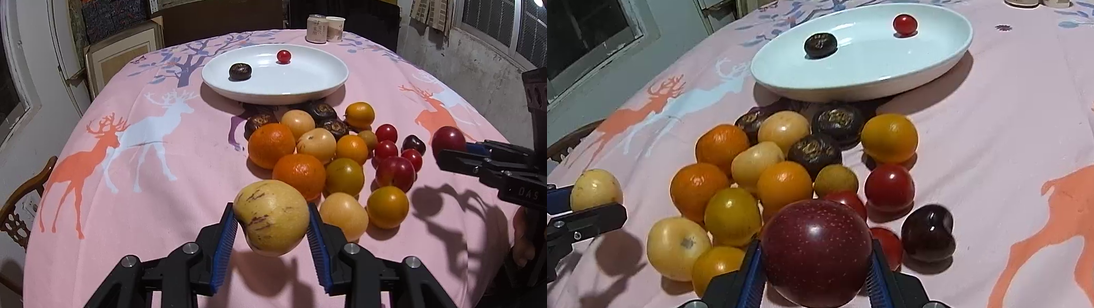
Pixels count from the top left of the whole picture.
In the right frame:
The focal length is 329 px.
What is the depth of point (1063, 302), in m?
0.119
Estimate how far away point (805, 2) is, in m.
0.701
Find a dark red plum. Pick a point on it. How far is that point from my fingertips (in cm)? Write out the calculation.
Where the fingertips would meet: pixel (820, 256), depth ≈ 12.9 cm
Dark red plum: pixel (817, 253), depth ≈ 9.8 cm
Forward = object depth − fingertip depth = 9.8 − 12.9 = -3.1 cm
Right of the fingertips ≈ -0.1 cm
Down from the fingertips ≈ -1.0 cm
Total distance = √(forward² + right² + down²) = √((-3.1)² + (-0.1)² + (-1.0)²) = 3.3 cm
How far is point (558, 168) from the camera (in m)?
0.380
